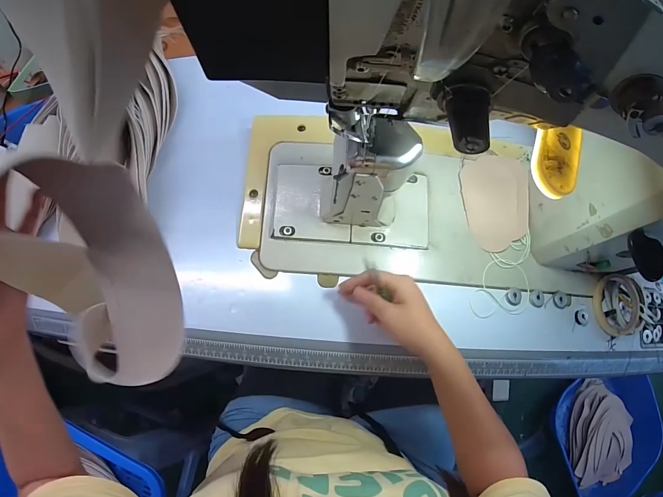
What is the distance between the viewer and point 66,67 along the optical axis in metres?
0.569

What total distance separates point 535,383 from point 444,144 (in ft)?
3.098

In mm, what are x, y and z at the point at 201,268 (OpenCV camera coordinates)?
(-166, 24, 452)

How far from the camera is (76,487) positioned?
191 millimetres

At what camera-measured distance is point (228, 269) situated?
45.1 cm

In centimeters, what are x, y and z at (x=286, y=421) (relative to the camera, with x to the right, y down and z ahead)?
(-5.8, 23.5, 46.2)

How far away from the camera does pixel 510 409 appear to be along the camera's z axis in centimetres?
104.0

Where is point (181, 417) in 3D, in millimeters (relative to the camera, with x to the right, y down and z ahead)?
(-493, 560, 1063)

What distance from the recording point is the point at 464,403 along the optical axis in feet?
1.138

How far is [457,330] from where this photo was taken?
43.3 centimetres

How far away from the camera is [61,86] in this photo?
1.920 ft

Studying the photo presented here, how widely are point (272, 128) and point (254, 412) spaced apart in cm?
41.8

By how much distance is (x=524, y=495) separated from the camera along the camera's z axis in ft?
0.872

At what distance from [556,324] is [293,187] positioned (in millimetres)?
405

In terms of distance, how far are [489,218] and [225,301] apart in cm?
36.3

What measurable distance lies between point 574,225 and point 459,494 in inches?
12.08

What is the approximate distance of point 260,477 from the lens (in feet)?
0.756
